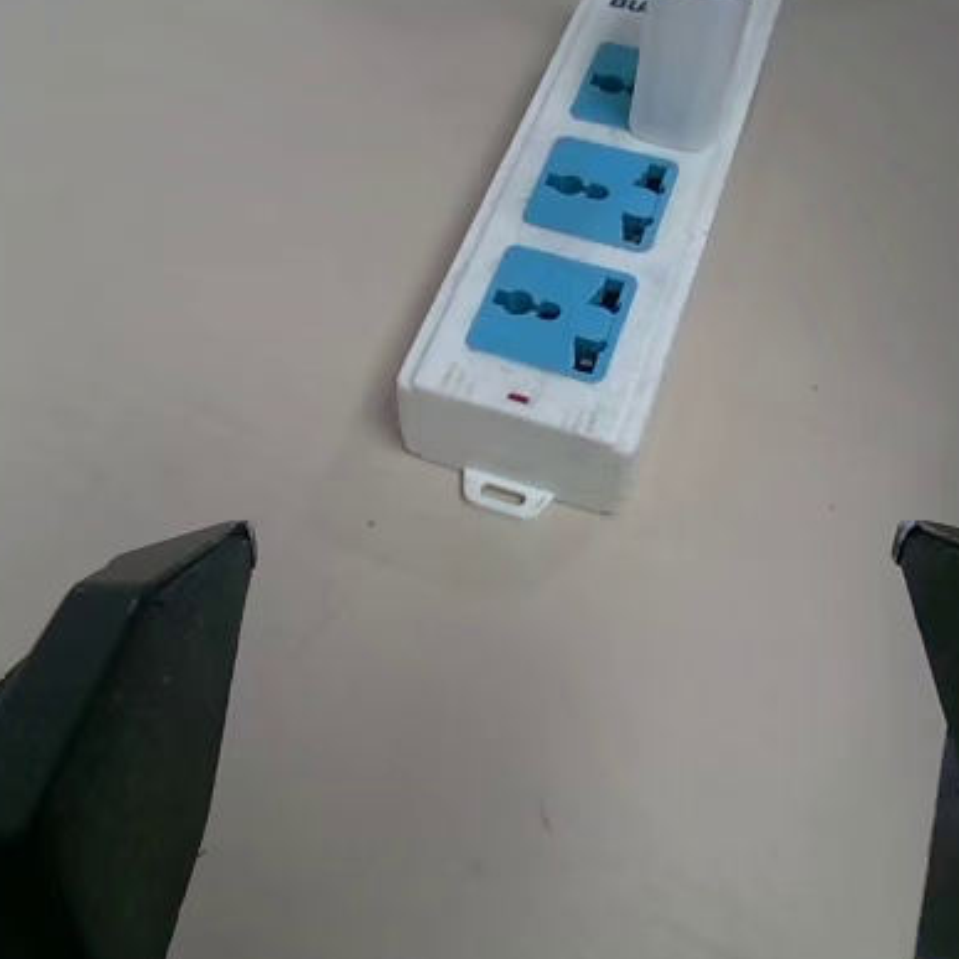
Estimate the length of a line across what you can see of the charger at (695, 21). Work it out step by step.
True size ≈ 2.3 cm
Edges: (648, 9), (741, 33)
Size in pixels = √((741 - 648)² + (33 - 9)²) = 96 px
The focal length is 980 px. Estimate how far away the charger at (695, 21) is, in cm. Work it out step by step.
Depth = focal length · true size / size in pixels = 980 · 2.3 / 96 = 23.5 cm
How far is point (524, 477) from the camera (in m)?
0.243
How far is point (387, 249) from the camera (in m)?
0.283
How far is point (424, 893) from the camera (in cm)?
20.3
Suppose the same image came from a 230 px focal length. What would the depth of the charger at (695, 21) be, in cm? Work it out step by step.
Depth = focal length · true size / size in pixels = 230 · 2.3 / 96 = 5.5 cm
